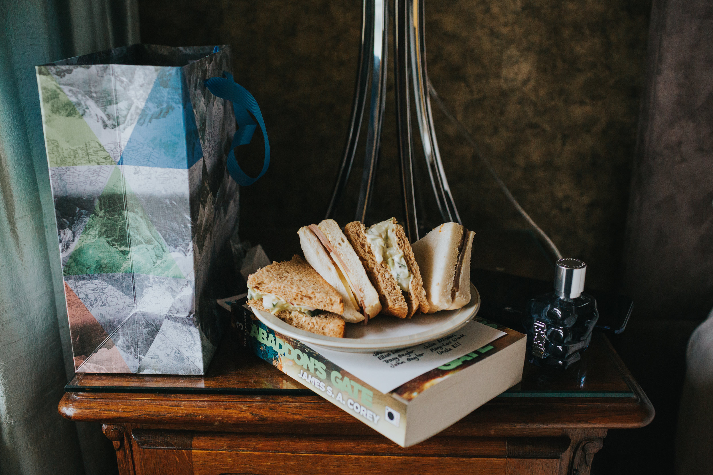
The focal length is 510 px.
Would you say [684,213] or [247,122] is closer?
[247,122]

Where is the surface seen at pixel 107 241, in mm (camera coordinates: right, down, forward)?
(-212, 3, 438)

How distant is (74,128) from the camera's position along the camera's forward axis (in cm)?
41

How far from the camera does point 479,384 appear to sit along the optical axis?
1.39 feet

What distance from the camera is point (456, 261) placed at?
1.58 feet

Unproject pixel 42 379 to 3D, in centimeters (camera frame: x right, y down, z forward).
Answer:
(-36, 16, 59)

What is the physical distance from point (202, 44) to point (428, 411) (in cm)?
70

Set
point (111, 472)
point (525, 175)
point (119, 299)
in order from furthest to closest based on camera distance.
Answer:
point (525, 175) > point (111, 472) > point (119, 299)

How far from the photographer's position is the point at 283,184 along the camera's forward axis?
3.04ft

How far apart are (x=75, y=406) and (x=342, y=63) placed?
0.64m

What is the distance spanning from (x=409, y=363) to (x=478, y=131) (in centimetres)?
58

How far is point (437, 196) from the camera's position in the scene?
69 centimetres

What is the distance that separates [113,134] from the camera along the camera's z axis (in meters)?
0.41

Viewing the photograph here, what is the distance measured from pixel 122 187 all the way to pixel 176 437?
23 cm

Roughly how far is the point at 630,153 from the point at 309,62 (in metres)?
0.57

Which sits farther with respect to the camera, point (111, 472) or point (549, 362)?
point (111, 472)

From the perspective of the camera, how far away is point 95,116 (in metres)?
0.40

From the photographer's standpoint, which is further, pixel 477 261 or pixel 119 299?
pixel 477 261

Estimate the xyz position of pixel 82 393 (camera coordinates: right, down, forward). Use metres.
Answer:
(-0.25, 0.14, 0.47)

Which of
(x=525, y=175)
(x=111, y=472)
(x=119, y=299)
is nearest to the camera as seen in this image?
(x=119, y=299)

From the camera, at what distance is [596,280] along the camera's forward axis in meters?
0.96

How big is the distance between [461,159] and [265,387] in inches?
23.0

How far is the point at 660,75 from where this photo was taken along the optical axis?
74 centimetres
